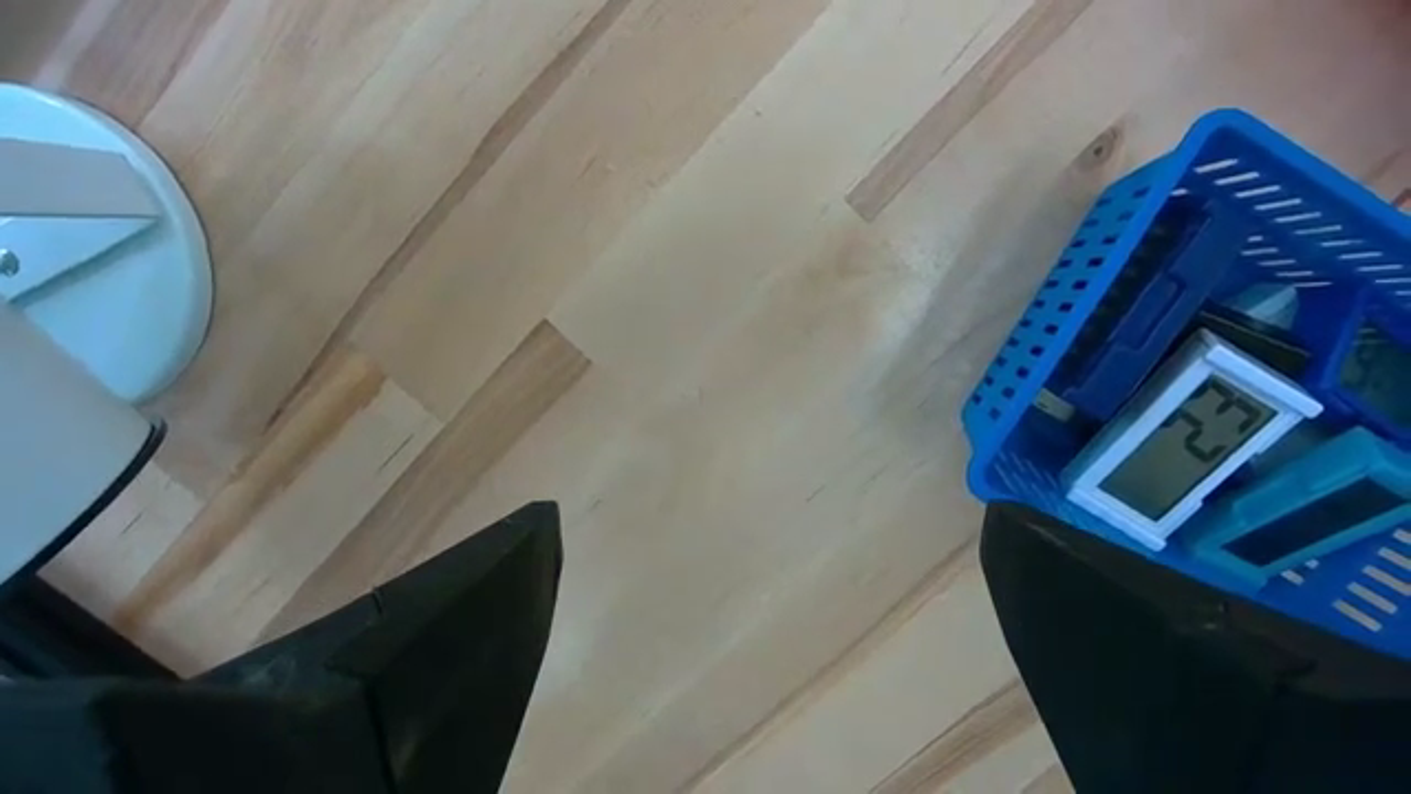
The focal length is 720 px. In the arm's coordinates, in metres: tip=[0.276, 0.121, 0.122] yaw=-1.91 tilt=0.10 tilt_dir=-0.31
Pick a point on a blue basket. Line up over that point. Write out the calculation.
Blue basket: pixel (1330, 239)
Going straight down, the gripper lands at: (744, 361)
Gap right in the picture: about 0.158 m
Gap up in the picture: about 0.041 m
Picture right, in the arm's axes = (cos(yaw), sin(yaw)) = (cos(-1.91), sin(-1.91)) = (-0.333, -0.943)
Picture up, in the arm's axes = (-sin(yaw), cos(yaw)) = (0.943, -0.333)
Move = gap right * picture right + gap up * picture up = 0.158 * (-0.333, -0.943) + 0.041 * (0.943, -0.333) = (-0.014, -0.163) m
Target = tip + move = (0.276, 0.121) + (-0.014, -0.163) = (0.262, -0.042) m
Length of the move = sqrt((-0.014)^2 + (-0.163)^2) = 0.164 m
Lined up before moving (within 0.02 m)? 0.164 >= 0.02, so no
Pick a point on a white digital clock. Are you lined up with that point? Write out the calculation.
White digital clock: pixel (1218, 406)
Going straight down, the gripper lands at: (744, 361)
Gap right in the picture: about 0.136 m
Gap up in the picture: about -0.006 m
Picture right, in the arm's axes = (cos(yaw), sin(yaw)) = (cos(-1.91), sin(-1.91)) = (-0.333, -0.943)
Picture up, in the arm's axes = (-sin(yaw), cos(yaw)) = (0.943, -0.333)
Move = gap right * picture right + gap up * picture up = 0.136 * (-0.333, -0.943) + (-0.006) * (0.943, -0.333) = (-0.051, -0.126) m
Target = tip + move = (0.276, 0.121) + (-0.051, -0.126) = (0.225, -0.005) m
Length of the move = sqrt((-0.051)^2 + (-0.126)^2) = 0.136 m
Lined up (within 0.02 m)? 0.136 >= 0.02, so no
